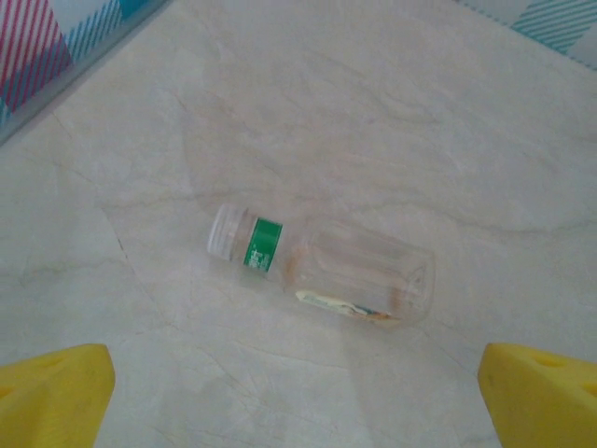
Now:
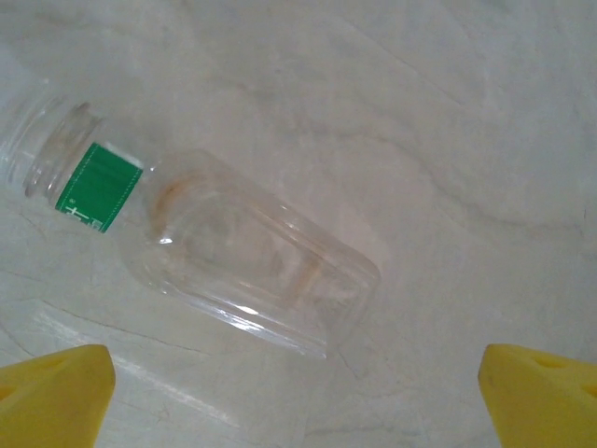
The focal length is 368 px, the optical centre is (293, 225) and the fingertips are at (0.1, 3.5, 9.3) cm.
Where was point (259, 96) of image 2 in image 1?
[323, 200]
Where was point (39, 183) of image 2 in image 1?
[236, 250]
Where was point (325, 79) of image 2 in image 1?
[354, 182]
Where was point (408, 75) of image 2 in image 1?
[400, 167]
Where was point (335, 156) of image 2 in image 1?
[379, 219]
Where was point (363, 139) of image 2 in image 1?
[391, 206]
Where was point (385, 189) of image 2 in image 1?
[421, 230]
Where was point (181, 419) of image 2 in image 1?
[347, 431]
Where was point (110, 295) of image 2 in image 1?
[274, 332]
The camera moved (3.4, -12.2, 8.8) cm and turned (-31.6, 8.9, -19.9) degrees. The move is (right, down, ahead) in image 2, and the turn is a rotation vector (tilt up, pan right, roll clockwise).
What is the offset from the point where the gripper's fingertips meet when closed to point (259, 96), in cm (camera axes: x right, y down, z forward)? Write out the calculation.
Match in image 1: (323, 200)
Lens distortion: small
With the camera's turn undone = (323, 200) rotated by (31.6, -8.9, 19.9) degrees = (315, -28)
Disparity in y = -28 − 96 = -124 px
Pixels from centre = -28 − 225 = -253 px
Depth = (focal length × move down − pixels from centre × move ahead) / disparity = (368 × (-12.2) − (-253) × 8.8) / (-124) = (-4489.6 − (-2226.4)) / (-124) = -2263.2 / (-124) = 18.3 cm
Right of the camera = (x − centre x) × depth / focal length = (259 − 293) × 18.3 / 368 = -1.7 cm
Down from the camera = (y − centre y) × depth / focal length = (96 − 225) × 18.3 / 368 = -6.4 cm
Offset = (right, down, depth) − fingertips = (-1.7, -6.4, 18.3) − (0.1, 3.5, 9.3) = (-1.8, -9.9, 9.0) cm
Between the fingers? no
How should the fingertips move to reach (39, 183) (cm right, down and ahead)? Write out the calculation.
Match in image 1: (236, 250)
Lens distortion: small
With the camera's turn undone = (236, 250) rotated by (31.6, -8.9, 19.9) degrees = (196, -6)
Disparity in y = -6 − 183 = -189 px
Pixels from centre = -6 − 225 = -231 px
Depth = (focal length × move down − pixels from centre × move ahead) / disparity = (368 × (-12.2) − (-231) × 8.8) / (-189) = (-4489.6 − (-2032.8)) / (-189) = -2456.8 / (-189) = 13.0 cm
Right of the camera = (x − centre x) × depth / focal length = (39 − 293) × 13.0 / 368 = -9.0 cm
Down from the camera = (y − centre y) × depth / focal length = (183 − 225) × 13.0 / 368 = -1.5 cm
Offset = (right, down, depth) − fingertips = (-9.0, -1.5, 13.0) − (0.1, 3.5, 9.3) = (-9.1, -5.0, 3.7) cm
Between the fingers? no
